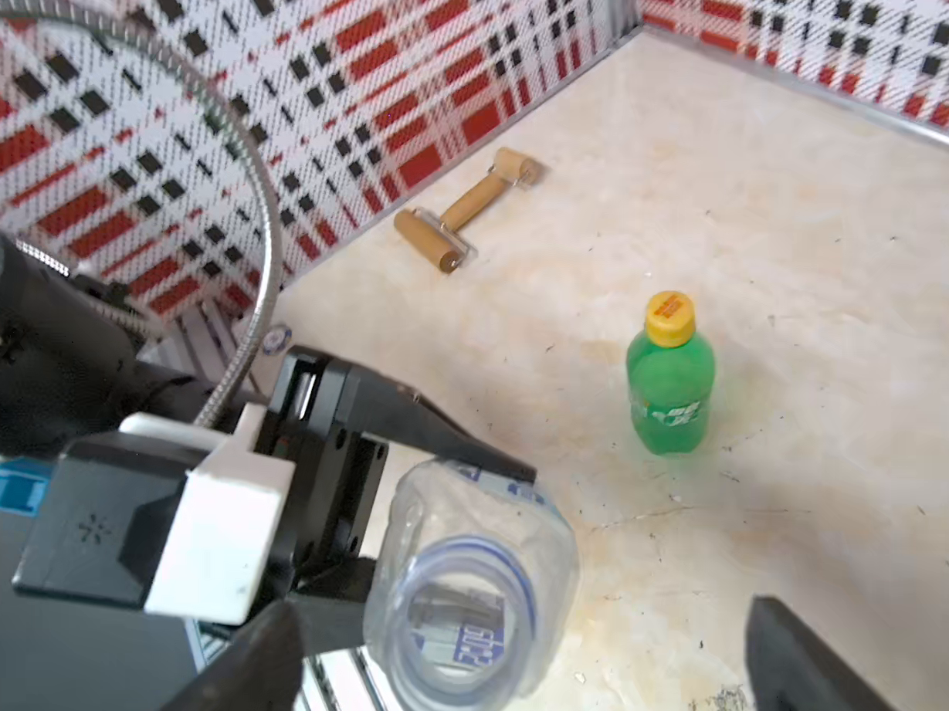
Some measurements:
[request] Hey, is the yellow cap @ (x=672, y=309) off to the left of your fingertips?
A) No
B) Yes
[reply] A
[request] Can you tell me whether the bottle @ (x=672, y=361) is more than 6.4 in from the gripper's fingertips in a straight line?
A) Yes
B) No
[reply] A
